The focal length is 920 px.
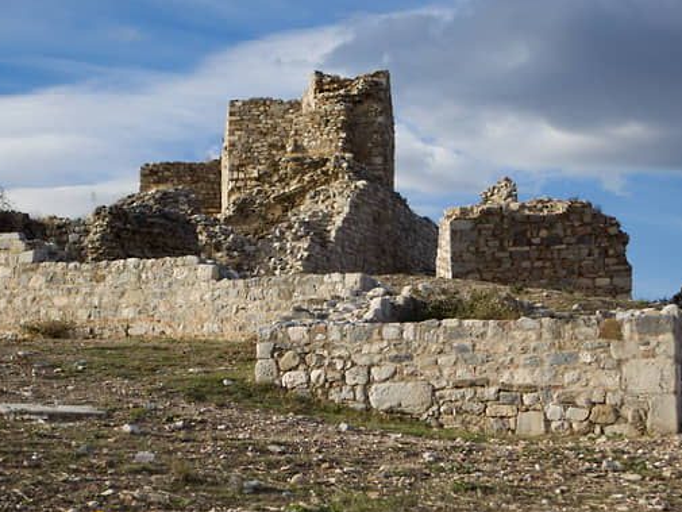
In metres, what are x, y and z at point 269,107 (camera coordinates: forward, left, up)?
(27.74, 2.12, 4.43)

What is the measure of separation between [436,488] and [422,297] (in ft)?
19.6

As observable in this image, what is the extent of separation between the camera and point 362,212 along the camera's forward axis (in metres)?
22.9

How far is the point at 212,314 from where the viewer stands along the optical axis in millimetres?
14861

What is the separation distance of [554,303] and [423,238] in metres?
12.0

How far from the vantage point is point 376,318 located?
34.6 ft

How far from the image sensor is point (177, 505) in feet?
19.2

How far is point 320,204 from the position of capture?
74.5 ft

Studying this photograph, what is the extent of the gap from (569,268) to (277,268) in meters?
6.21

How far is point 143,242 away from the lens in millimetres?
21423

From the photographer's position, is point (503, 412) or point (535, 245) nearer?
point (503, 412)

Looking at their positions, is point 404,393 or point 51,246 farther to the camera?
point 51,246

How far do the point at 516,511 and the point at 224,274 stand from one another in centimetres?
974

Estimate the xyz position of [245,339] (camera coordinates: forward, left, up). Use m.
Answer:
(14.17, 1.46, -1.28)

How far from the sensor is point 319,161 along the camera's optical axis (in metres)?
24.7

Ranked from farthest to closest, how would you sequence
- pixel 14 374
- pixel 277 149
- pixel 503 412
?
pixel 277 149, pixel 14 374, pixel 503 412

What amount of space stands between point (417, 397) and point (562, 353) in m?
1.58

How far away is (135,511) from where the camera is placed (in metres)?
5.67

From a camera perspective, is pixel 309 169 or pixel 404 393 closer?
pixel 404 393

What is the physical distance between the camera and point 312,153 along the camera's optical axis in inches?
1023

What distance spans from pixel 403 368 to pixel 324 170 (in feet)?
49.5

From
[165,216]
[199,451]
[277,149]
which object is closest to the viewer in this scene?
[199,451]

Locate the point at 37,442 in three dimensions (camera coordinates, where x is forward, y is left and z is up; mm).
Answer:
(7285, 2362, -1454)
